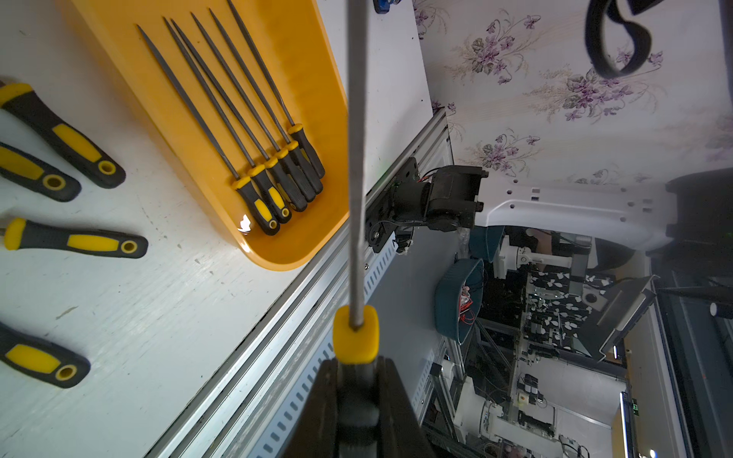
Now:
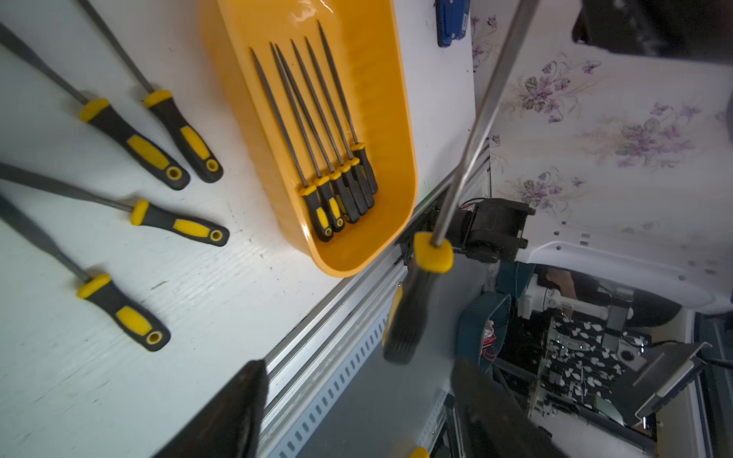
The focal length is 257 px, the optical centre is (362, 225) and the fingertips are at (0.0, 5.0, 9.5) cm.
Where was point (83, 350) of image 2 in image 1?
out of view
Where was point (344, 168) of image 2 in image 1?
[281, 154]
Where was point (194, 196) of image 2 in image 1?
[94, 206]
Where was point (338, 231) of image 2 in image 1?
[285, 222]
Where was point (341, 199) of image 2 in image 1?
[283, 188]
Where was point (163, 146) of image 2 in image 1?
[32, 152]
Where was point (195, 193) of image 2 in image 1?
[94, 202]
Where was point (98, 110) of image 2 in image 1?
out of view
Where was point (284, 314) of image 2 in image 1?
[236, 318]
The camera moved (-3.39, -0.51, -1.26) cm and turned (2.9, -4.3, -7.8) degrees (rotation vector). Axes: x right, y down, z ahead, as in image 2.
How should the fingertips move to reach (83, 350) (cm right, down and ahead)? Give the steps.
Match in image 1: out of view, so can't triangulate
Estimated depth ≈ 16.2 cm
Right of the camera ≈ -17.7 cm
Down from the camera ≈ 7.4 cm
Offset = (right, down, depth) - fingertips = (-17.7, 7.4, 16.2) - (0.0, 5.0, 9.5) = (-17.7, 2.4, 6.7) cm
Is that point where the fingertips would close? no
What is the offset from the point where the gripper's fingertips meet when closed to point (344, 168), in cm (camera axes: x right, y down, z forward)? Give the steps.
Match in image 1: (281, 154)
Lens distortion: small
Without the rotation = (281, 154) rotated by (-2.9, 4.3, 7.8) degrees = (312, 160)
Disparity in x = 312 - 344 = -32 px
Pixels from centre = 312 - 362 = -50 px
Depth = (focal length × move right - pixels from centre × move ahead) / disparity = (257 × (-3.39) - (-50) × (-1.26)) / (-32) = (-871.23 - 63) / (-32) = -934.23 / (-32) = 29.2 cm
Right of the camera ≈ -2.1 cm
Down from the camera ≈ -6.0 cm
Offset = (right, down, depth) - fingertips = (-2.1, -6.0, 29.2) - (0.0, 5.0, 9.5) = (-2.1, -11.0, 19.7) cm
Is that point where the fingertips would close? no
